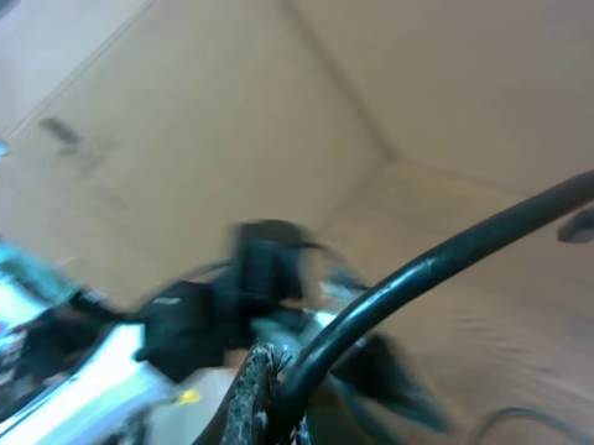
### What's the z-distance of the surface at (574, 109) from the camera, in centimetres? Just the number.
50.6

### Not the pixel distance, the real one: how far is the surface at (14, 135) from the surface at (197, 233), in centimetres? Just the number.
41.5

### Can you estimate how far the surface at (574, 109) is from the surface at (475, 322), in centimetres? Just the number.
34.6

